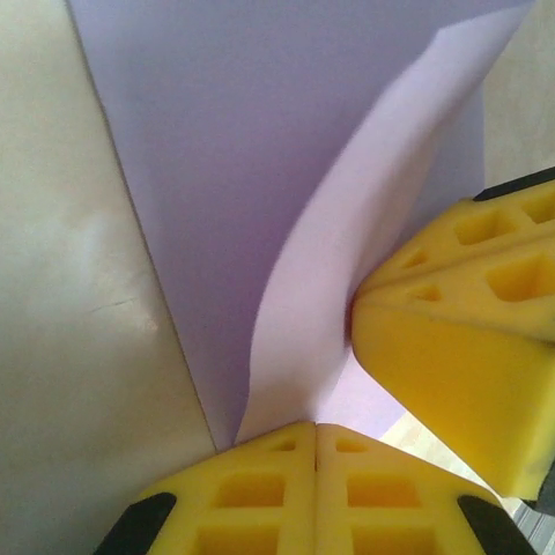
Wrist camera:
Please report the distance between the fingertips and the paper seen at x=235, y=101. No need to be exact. 7 centimetres
